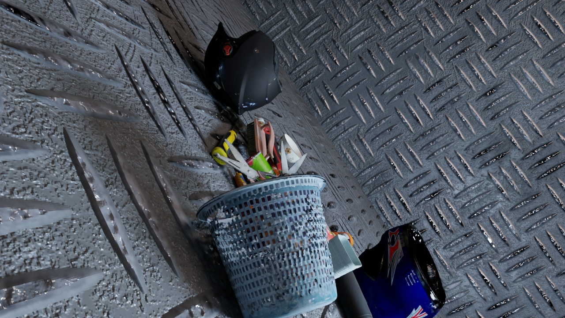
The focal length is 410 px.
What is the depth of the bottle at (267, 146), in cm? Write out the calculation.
Edge pixels: (267, 121), (279, 175)
Real span: about 16.3 cm
Apparent span = sqrt((279 - 267)^2 + (175 - 121)^2) = 55 px
Distance from the camera = focal length * real span / apparent span = 410 * 16.3 / 55 = 121.5 cm
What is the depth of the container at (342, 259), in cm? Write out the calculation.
Edge pixels: (331, 238), (348, 272)
Real span: about 9.9 cm
Apparent span = sqrt((348 - 331)^2 + (272 - 238)^2) = 38 px
Distance from the camera = focal length * real span / apparent span = 410 * 9.9 / 38 = 106.8 cm
